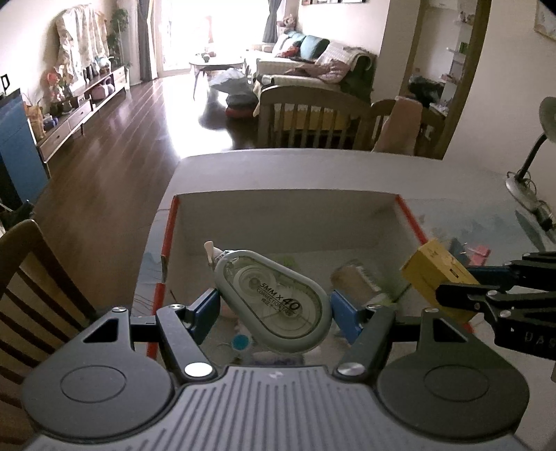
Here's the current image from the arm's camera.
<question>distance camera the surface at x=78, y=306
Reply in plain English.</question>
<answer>The camera is 510 mm from the surface at x=78, y=306.</answer>
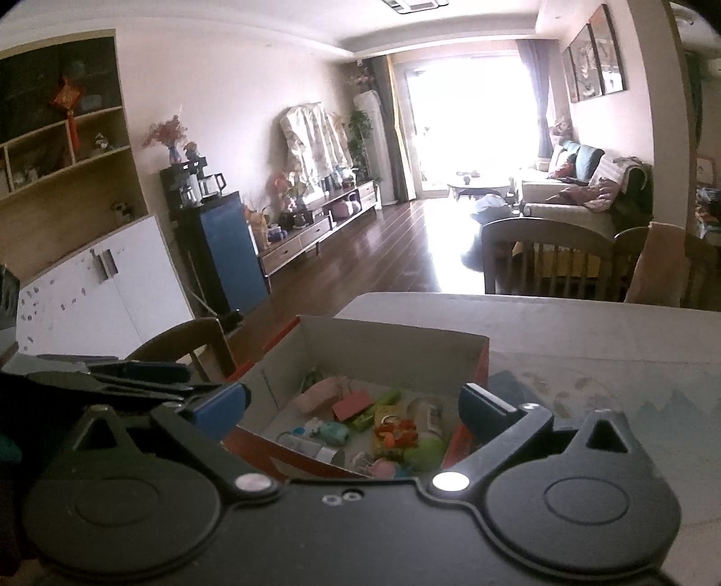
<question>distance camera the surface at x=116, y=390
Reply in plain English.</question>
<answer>The camera is 131 mm from the surface at x=116, y=390.</answer>
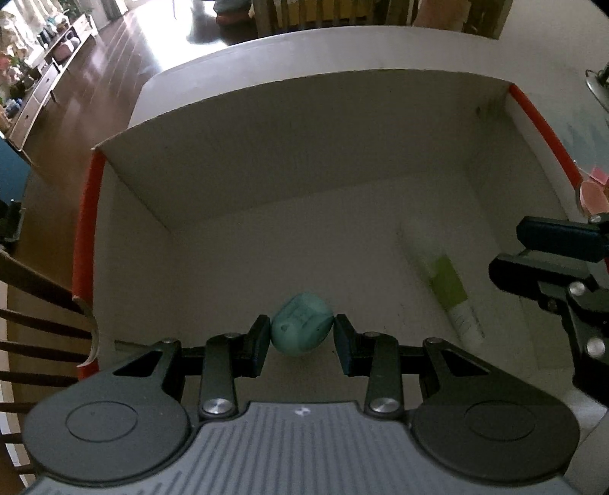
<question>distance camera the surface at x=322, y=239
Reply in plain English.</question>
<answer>The camera is 209 mm from the surface at x=322, y=239.</answer>
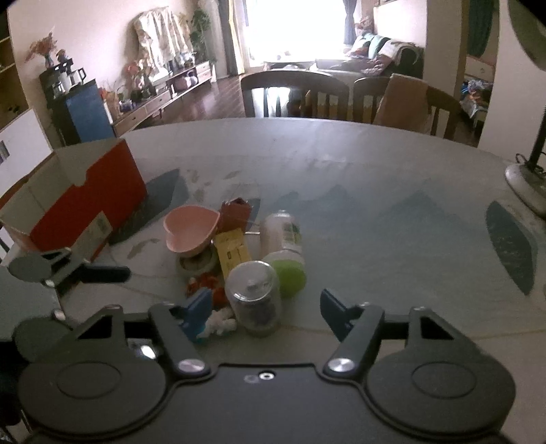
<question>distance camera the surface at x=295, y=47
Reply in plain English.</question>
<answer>The camera is 3407 mm from the surface at x=295, y=47.</answer>
